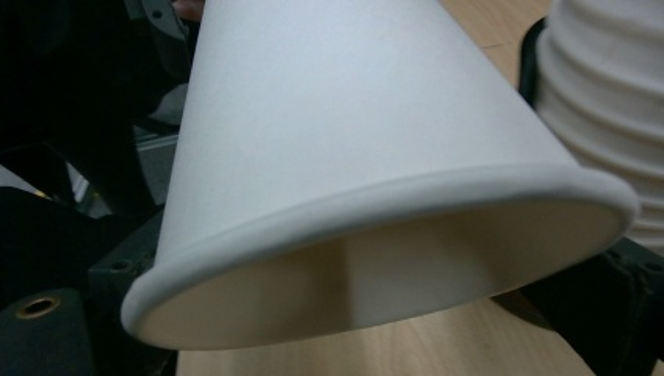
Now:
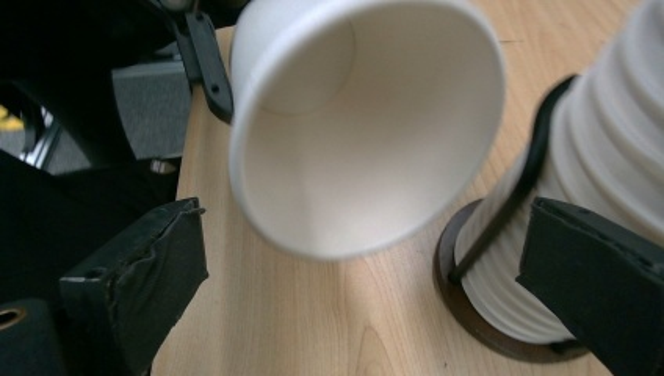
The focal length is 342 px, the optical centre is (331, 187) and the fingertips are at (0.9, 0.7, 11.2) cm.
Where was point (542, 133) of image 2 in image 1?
[529, 61]
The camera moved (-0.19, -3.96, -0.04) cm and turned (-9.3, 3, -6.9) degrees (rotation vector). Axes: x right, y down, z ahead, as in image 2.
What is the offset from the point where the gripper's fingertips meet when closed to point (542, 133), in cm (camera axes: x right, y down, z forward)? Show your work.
In image 1: (529, 61)
Lens distortion: small
Corrected for the turn = (529, 61) rotated by (9.3, -3, 6.9) degrees = (536, 24)
Disparity in y = 24 - 133 = -109 px
Pixels from centre = 24 - 187 = -163 px
Depth = (focal length · move down - pixels from centre · move ahead) / disparity = (342 · (-3.96) - (-163) · (-0.04)) / (-109) = (-1354.32 - 6.52) / (-109) = -1360.84 / (-109) = 12.5 cm
Right of the camera = (x - centre x) · depth / focal length = (542 - 331) · 12.5 / 342 = 7.7 cm
Down from the camera = (y - centre y) · depth / focal length = (133 - 187) · 12.5 / 342 = -2.0 cm
Offset = (right, down, depth) - fingertips = (7.7, -2.0, 12.5) - (0.9, 0.7, 11.2) = (6.8, -2.7, 1.3) cm
Would closing now pinch that exact spot? no
